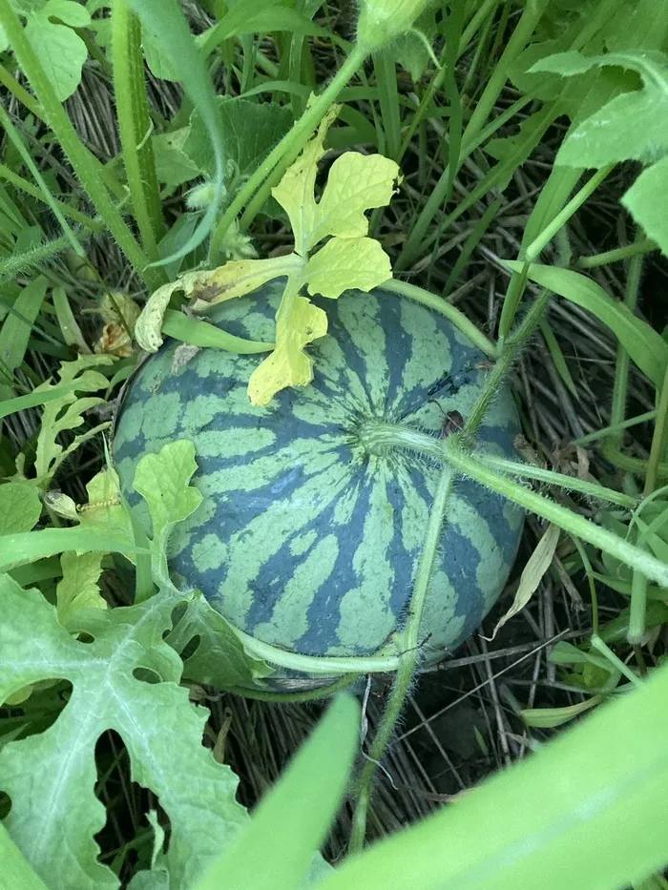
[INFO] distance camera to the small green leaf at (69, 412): 734 millimeters.
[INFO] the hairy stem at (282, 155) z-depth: 638 millimeters.
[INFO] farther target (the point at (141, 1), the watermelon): The watermelon.
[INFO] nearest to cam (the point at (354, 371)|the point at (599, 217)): The point at (354, 371).
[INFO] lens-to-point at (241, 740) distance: 814 millimeters.
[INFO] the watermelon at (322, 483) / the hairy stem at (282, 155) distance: 165 millimeters.
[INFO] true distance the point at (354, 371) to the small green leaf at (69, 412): 175 millimeters.
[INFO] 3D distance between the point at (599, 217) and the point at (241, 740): 416 millimeters.
